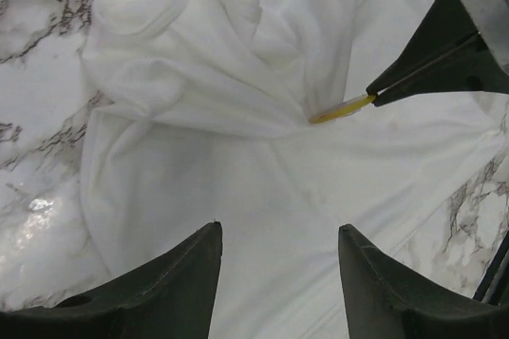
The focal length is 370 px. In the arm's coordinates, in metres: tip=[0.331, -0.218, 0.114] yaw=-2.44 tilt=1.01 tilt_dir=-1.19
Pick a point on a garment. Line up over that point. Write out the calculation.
Garment: pixel (274, 172)
Where the gripper would land: (215, 223)
Gap right in the picture ≈ 0.039 m
Gap up in the picture ≈ 0.034 m
Picture right, in the arm's axes = (cos(yaw), sin(yaw)) = (cos(-2.44), sin(-2.44)) = (-0.764, -0.645)
Picture up, in the arm's axes = (-sin(yaw), cos(yaw)) = (0.645, -0.764)
Move = gap right · picture right + gap up · picture up = 0.039 · (-0.764, -0.645) + 0.034 · (0.645, -0.764) = (-0.008, -0.051) m
Goal = tip + move = (0.331, -0.218) + (-0.008, -0.051) = (0.323, -0.269) m
Length of the move = √((-0.008)² + (-0.051)²) = 0.052 m
Lined up before moving (within 0.02 m)? 0.052 ≥ 0.02, so no
